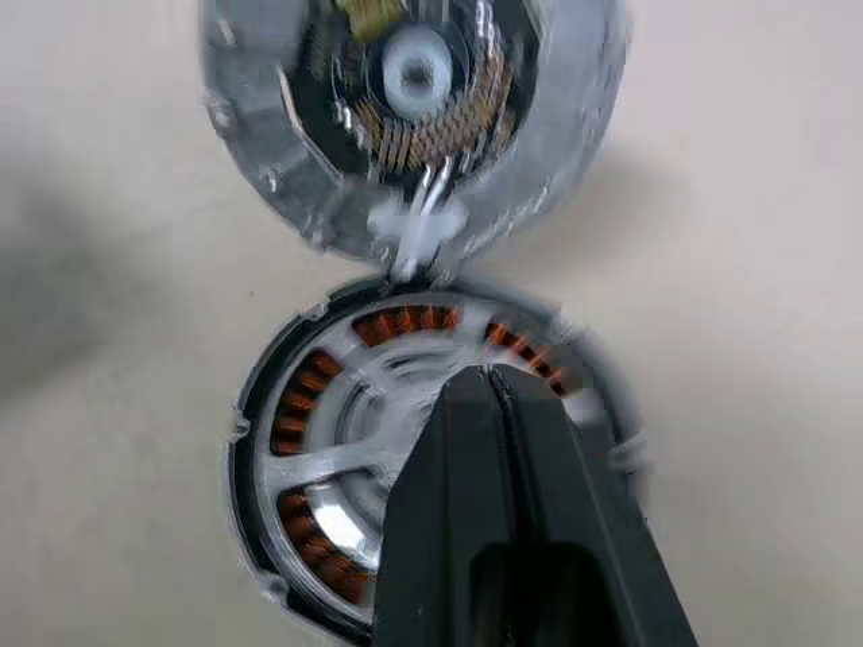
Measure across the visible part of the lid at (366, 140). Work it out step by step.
Physical span ≈ 8.6 cm
Edge pixels: (225, 140), (599, 140)
Span in the image = 599 - 225 = 374 px
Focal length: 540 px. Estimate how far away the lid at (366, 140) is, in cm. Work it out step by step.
Distance = focal length · physical span / span in the image = 540 · 8.6 / 374 = 12.4 cm
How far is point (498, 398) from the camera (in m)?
0.08
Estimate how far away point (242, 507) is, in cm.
11.0
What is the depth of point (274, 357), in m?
0.12
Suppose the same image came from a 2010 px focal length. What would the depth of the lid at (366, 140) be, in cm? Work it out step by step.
Distance = focal length · physical span / span in the image = 2010 · 8.6 / 374 = 46.2 cm
